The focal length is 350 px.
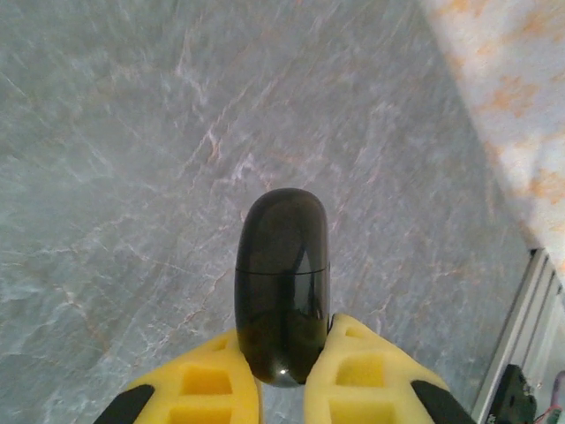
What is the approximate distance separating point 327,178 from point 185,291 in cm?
14.5

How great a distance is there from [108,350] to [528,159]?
561 millimetres

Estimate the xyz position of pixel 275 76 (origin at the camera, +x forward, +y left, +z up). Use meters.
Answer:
(0.270, 0.002, 0.106)

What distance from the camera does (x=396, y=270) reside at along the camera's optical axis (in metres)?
0.321

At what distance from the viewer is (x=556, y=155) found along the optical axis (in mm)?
464

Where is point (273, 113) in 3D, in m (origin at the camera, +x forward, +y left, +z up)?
(0.263, 0.004, 0.075)

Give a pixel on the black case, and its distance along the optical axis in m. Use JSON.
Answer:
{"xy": [282, 265], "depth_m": 0.070}

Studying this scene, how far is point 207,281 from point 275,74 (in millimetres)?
166

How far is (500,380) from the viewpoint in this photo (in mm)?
404

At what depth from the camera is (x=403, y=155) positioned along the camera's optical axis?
354 millimetres

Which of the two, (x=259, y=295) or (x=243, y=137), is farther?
(x=243, y=137)

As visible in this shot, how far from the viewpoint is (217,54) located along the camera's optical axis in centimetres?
24.2

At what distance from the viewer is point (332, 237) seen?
27.9cm

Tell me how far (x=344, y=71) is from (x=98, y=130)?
0.731 ft

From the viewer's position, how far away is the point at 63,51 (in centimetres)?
18.5

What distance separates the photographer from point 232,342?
0.258 ft

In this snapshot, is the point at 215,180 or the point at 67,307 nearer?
the point at 67,307

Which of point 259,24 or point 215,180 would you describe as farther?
point 259,24
